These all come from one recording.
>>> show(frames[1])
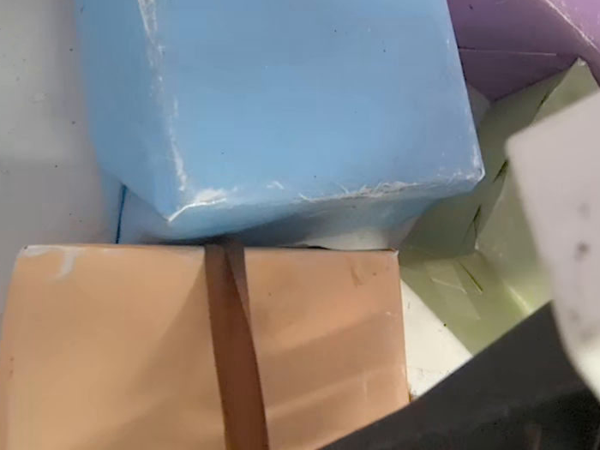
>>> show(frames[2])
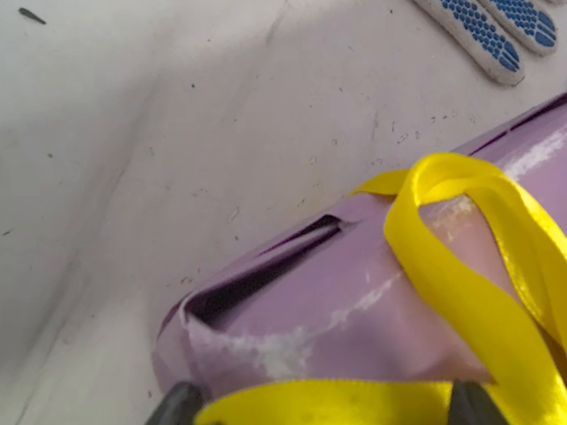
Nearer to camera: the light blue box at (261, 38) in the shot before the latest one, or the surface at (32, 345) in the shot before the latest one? Pretty sure it's the surface at (32, 345) in the shot before the latest one.
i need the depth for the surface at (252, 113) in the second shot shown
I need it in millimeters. Looks like 189 mm.
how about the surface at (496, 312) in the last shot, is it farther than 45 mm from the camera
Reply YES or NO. YES.
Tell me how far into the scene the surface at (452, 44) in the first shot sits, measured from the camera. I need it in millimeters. Approximately 229 mm.
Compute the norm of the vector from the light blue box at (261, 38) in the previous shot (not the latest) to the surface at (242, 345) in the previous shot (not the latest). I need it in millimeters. Roughly 91 mm.
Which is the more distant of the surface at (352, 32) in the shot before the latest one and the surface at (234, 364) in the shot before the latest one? That's the surface at (352, 32) in the shot before the latest one.
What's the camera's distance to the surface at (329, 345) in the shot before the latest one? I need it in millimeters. Estimated at 189 mm.
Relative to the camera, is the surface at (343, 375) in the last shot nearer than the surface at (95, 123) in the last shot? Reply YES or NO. YES.
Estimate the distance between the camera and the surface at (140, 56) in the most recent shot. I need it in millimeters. Roughly 175 mm.
